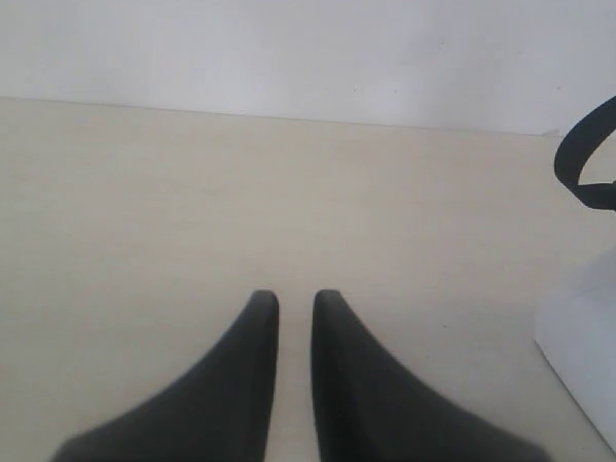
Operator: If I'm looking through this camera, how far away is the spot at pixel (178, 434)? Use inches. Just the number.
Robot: 2.3
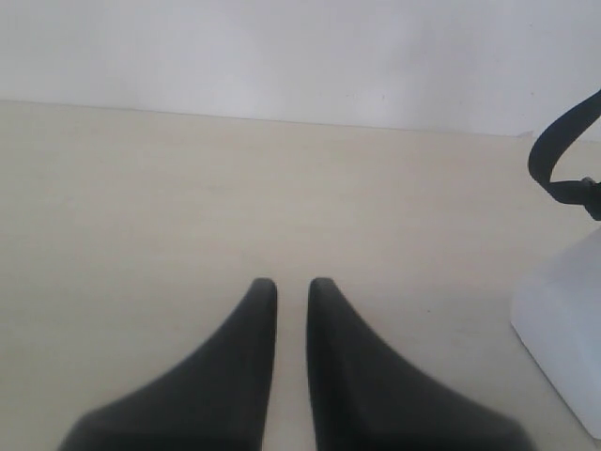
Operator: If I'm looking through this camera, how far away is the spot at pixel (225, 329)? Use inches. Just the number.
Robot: 3.4
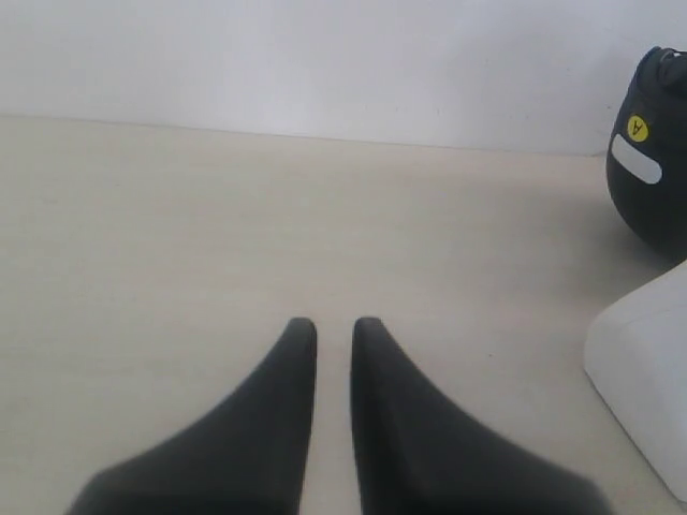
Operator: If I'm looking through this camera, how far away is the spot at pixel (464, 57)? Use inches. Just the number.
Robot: 24.9
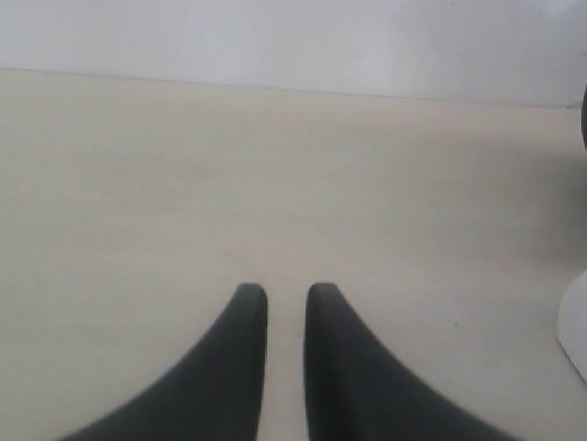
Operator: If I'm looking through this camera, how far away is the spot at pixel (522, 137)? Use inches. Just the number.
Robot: 24.8
